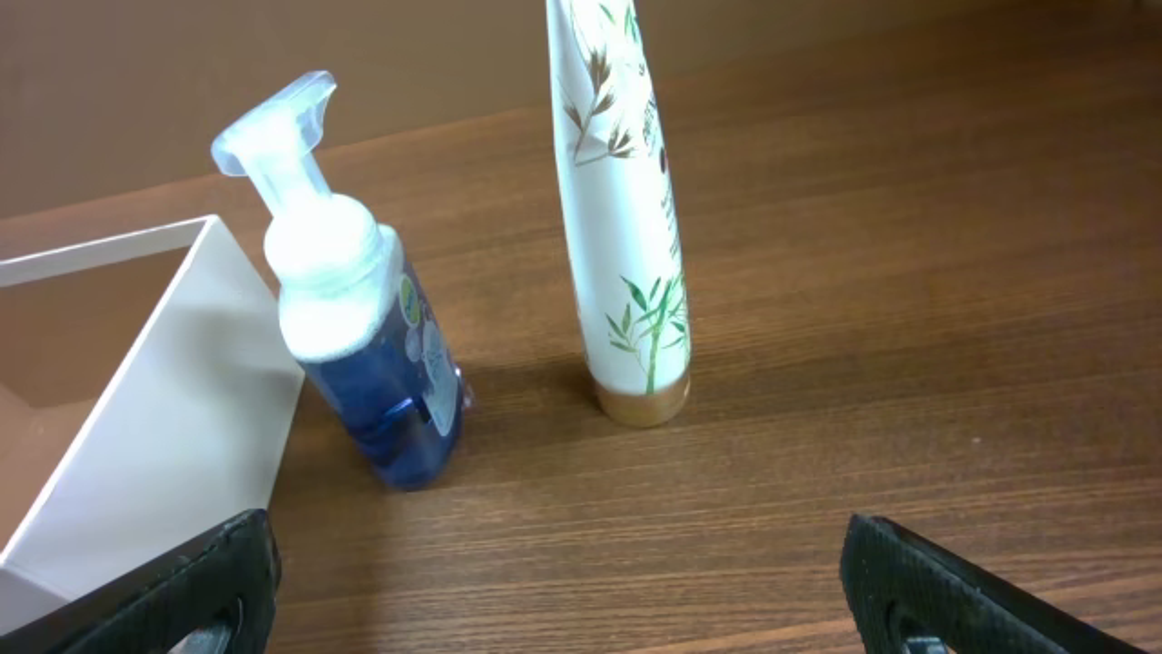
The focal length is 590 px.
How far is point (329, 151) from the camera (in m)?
0.587
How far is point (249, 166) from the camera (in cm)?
19.8
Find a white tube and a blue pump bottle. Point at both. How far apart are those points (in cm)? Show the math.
White tube: at (621, 218), depth ≈ 20.3 cm
Blue pump bottle: at (360, 309), depth ≈ 21.8 cm
Difference in the image plane ≈ 10.1 cm
Depth difference = 21.8 - 20.3 = 1.5 cm
Straight-line distance = √(difference in the image plane² + depth difference²) = √(10.1² + 1.5²) = 10.2 cm
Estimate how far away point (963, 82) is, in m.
0.478
